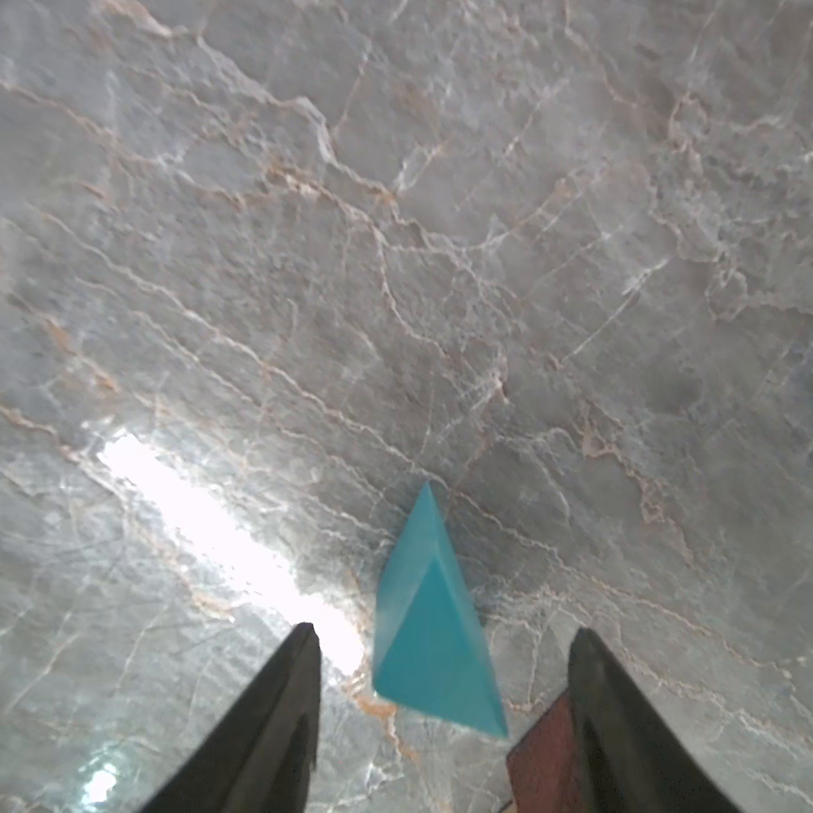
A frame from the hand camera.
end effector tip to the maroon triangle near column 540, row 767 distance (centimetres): 5
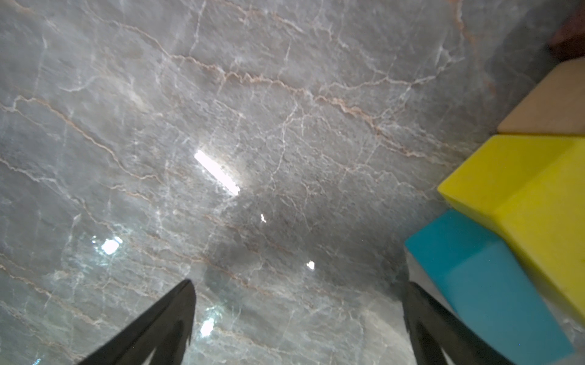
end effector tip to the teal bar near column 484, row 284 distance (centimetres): 7
